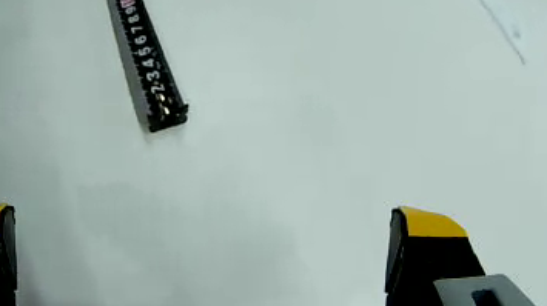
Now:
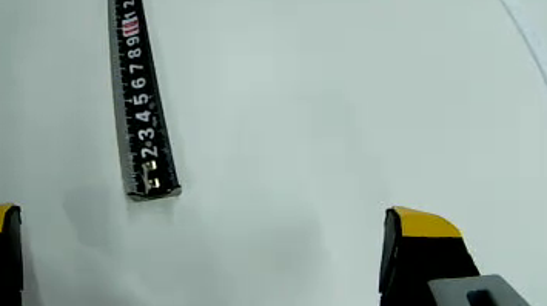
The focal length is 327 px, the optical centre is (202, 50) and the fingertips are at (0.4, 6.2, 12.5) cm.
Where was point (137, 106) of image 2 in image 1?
[152, 83]
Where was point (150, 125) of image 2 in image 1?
[166, 103]
